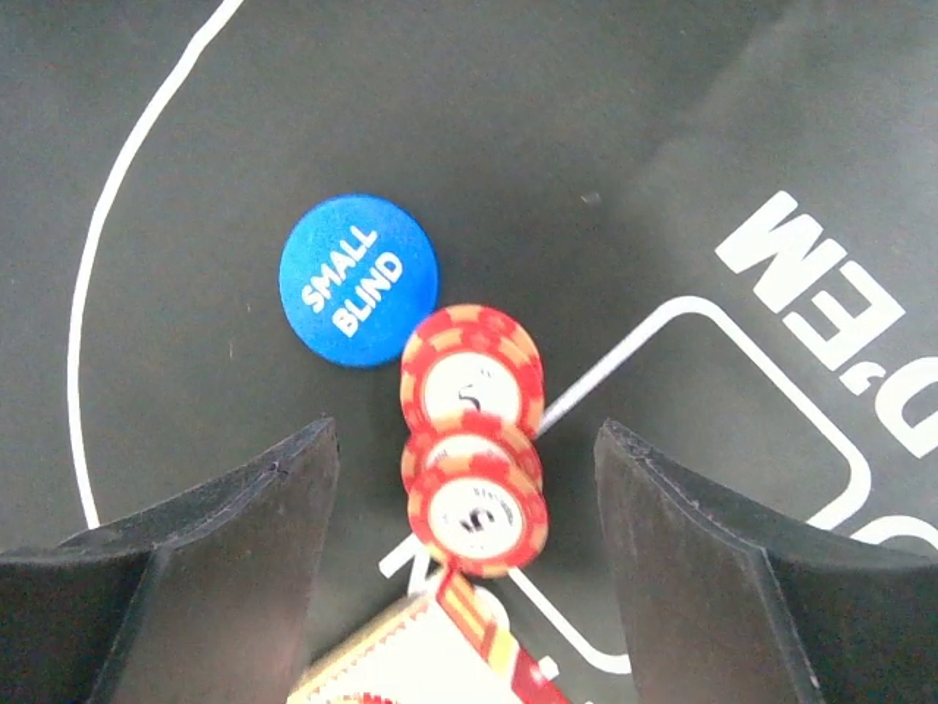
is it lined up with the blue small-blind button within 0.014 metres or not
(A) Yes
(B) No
(B)

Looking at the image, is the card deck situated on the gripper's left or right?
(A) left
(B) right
(A)

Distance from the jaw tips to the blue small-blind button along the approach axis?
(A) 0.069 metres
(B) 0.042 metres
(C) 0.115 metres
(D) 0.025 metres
(B)

